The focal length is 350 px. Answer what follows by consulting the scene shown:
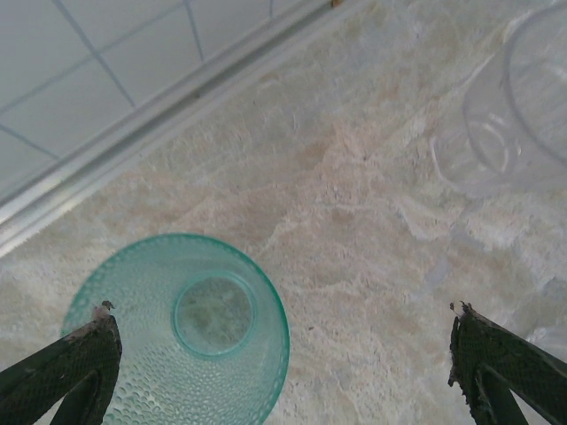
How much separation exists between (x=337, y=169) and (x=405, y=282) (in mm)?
85

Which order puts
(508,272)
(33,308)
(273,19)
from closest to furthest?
(33,308) → (508,272) → (273,19)

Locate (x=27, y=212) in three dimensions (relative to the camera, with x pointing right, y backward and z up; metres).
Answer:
(-0.162, -0.218, 0.001)

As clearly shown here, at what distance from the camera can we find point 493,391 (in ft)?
0.27

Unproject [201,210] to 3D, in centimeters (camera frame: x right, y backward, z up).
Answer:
(-5.2, -22.3, 0.2)

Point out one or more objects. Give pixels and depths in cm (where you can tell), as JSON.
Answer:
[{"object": "clear cup", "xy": [524, 97]}, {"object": "teal cup", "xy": [190, 333], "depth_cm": 21.0}]

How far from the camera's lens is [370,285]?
0.22 m

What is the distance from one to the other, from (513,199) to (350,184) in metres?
0.11

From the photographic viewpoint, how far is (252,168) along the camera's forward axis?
0.754 ft

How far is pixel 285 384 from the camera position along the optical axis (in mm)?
209

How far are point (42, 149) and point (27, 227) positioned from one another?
54mm

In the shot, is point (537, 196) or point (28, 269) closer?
point (28, 269)

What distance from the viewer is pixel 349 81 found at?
0.24m

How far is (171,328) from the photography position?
20.6 centimetres

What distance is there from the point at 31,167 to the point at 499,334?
0.901ft

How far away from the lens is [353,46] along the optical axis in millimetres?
249

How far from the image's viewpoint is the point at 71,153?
0.23 m
